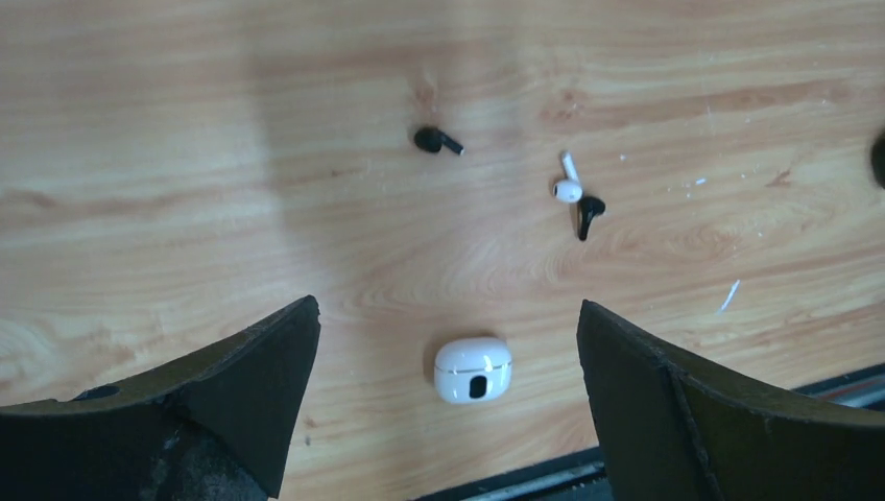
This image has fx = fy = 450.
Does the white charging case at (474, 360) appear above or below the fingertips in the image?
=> The white charging case at (474, 360) appears below the fingertips in the image.
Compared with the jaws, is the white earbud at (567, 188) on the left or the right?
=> right
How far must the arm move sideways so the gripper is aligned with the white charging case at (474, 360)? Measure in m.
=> It comes to 0.017 metres right.
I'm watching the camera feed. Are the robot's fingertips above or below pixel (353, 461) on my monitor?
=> The robot's fingertips appear above pixel (353, 461) in the picture.
